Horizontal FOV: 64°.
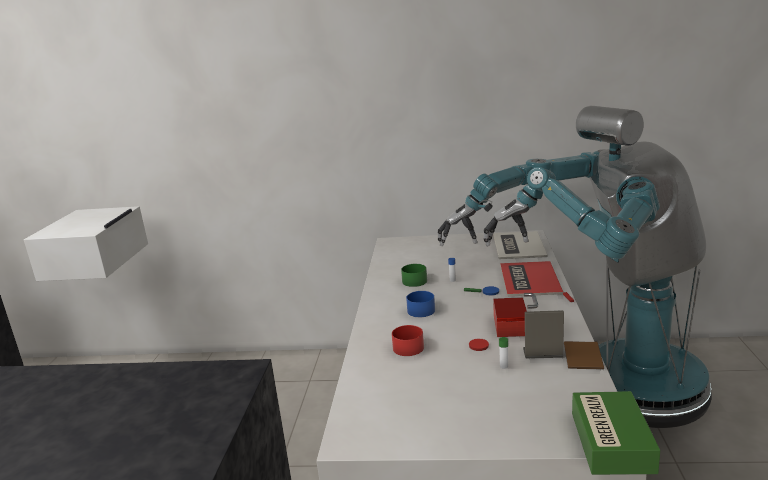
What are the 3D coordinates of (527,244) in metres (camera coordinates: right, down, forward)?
(0.561, 0.018, 2.418)

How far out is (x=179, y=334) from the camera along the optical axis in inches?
131.11

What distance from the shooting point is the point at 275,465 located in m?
1.559

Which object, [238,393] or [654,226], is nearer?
[238,393]

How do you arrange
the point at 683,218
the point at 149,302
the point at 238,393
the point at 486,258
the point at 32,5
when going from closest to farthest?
the point at 238,393, the point at 683,218, the point at 486,258, the point at 32,5, the point at 149,302

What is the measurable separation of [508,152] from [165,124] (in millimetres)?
1612

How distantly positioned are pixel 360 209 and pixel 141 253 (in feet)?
3.828

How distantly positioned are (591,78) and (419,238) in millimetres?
1027

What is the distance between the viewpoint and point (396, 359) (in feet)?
5.649

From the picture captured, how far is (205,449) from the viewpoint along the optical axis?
1.252 meters

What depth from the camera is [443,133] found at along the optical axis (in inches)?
111.36

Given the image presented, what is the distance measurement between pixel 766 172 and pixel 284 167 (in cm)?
219.2

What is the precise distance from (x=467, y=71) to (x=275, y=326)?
1614 mm

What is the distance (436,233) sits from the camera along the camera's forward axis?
9.850 ft

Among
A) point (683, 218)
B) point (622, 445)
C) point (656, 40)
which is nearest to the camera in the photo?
point (622, 445)

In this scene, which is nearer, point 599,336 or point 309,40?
point 309,40

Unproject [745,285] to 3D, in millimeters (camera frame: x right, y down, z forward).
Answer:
(1730, 218, 2961)

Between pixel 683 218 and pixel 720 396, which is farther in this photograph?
pixel 720 396

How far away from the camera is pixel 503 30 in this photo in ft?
8.699

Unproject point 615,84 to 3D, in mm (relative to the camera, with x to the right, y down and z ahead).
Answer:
(1006, -676, 2690)

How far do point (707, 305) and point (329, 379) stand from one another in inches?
73.79

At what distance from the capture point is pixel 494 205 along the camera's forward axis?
2.928 meters

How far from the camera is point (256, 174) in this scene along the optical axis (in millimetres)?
2975
